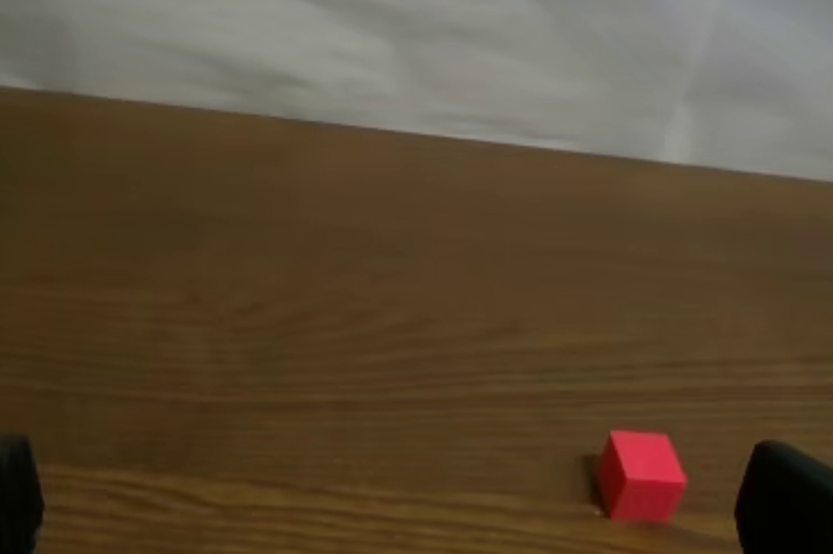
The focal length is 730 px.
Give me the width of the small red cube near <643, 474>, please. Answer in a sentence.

I'd say 3.6 cm.

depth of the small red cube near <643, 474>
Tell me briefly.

Roughly 29.9 cm from the viewpoint.

